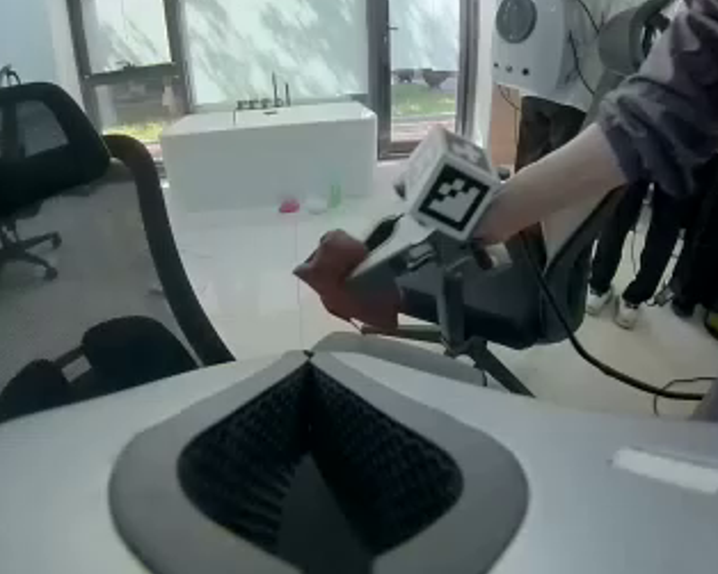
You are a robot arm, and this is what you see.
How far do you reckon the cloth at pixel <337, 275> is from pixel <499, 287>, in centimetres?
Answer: 61.8 cm or so.
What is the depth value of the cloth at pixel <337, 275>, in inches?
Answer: Somewhere near 15.7 in.
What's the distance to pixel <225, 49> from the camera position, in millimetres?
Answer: Roughly 2159 mm.
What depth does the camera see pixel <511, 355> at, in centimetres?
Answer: That's 130.1 cm.
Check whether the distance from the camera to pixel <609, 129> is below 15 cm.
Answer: Nope
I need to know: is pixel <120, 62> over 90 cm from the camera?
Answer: Yep
